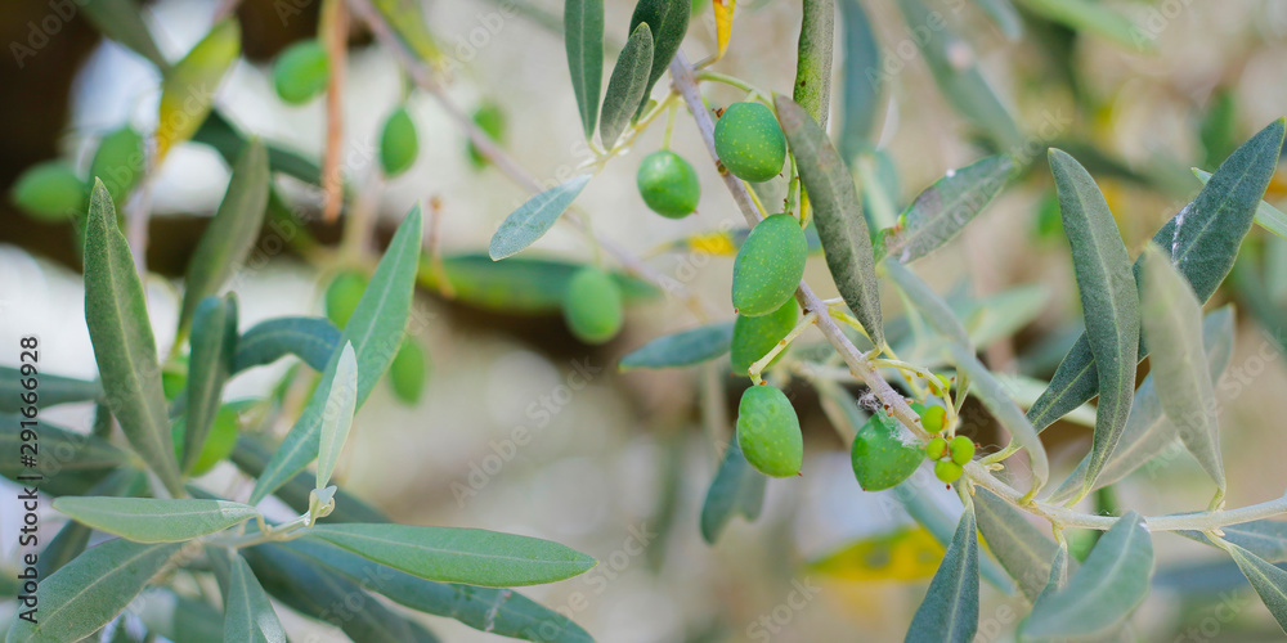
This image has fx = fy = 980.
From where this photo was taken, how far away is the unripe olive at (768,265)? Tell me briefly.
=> 16.1 centimetres, roughly.
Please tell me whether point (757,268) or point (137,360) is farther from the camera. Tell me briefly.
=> Point (137,360), by depth.
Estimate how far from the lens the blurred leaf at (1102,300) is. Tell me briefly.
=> 17.0 centimetres.
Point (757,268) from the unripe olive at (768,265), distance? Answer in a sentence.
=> They're about 0.2 centimetres apart.
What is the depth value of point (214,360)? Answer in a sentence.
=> The depth is 22.7 centimetres.
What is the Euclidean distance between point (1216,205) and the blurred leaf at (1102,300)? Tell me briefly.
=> roughly 3.0 centimetres
